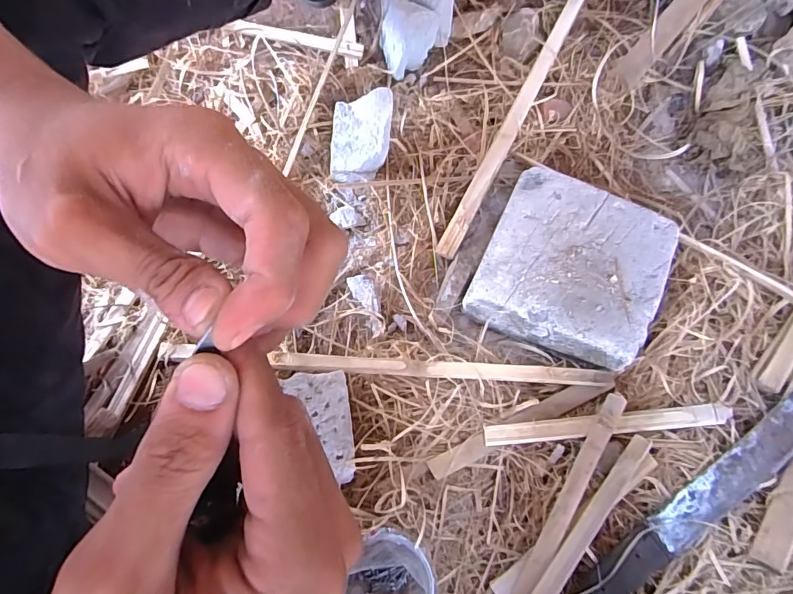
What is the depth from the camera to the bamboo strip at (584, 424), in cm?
50.3
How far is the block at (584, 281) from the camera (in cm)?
55.6
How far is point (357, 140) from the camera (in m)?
0.561
